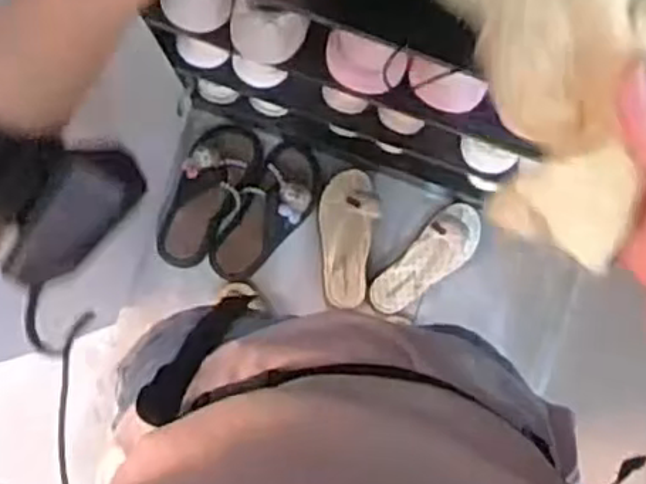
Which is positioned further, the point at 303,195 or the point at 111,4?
the point at 303,195

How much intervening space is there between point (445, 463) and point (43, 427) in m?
1.227

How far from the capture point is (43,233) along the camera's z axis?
35.8cm

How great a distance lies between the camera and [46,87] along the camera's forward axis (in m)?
0.339

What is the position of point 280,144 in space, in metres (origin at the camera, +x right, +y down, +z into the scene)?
(-0.077, -0.177, 1.530)

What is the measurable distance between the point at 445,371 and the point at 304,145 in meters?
1.047

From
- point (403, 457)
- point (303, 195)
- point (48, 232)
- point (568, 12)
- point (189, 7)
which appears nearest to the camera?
point (568, 12)

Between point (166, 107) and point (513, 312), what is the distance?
0.725 m

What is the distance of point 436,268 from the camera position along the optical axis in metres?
1.543

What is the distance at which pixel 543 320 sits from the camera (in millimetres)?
1536

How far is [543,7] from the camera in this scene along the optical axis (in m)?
0.328

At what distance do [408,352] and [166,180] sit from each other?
1.015 meters

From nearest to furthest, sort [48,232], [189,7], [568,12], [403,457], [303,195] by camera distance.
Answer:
[568,12]
[48,232]
[403,457]
[189,7]
[303,195]

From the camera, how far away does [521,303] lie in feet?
5.085

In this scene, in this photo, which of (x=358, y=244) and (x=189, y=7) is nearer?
(x=189, y=7)

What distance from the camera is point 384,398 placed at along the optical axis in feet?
1.578

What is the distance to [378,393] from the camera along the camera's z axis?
0.487 meters

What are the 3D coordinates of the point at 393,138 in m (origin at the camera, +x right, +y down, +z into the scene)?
(0.103, -0.151, 1.221)

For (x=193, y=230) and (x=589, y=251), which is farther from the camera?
(x=193, y=230)

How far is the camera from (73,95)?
34.4 cm

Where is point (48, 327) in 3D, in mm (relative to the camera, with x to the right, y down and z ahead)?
(-458, 143, 1438)

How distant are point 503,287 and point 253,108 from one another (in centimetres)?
56.2

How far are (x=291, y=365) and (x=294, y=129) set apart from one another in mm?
1039
